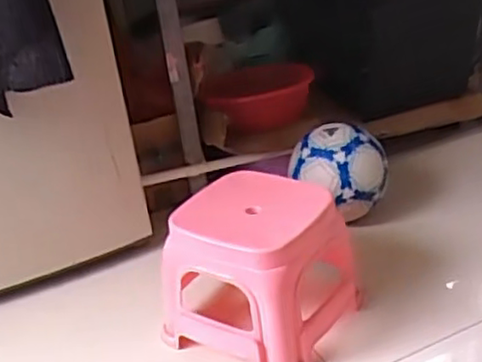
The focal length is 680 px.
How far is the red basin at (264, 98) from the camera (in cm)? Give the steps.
Edges: (199, 98), (313, 82)
True size ≈ 25.2 cm
Apparent size = √((313 − 199)² + (98 − 82)²) = 115 px
Depth = focal length × true size ÷ apparent size = 680 × 25.2 ÷ 115 = 149.0 cm
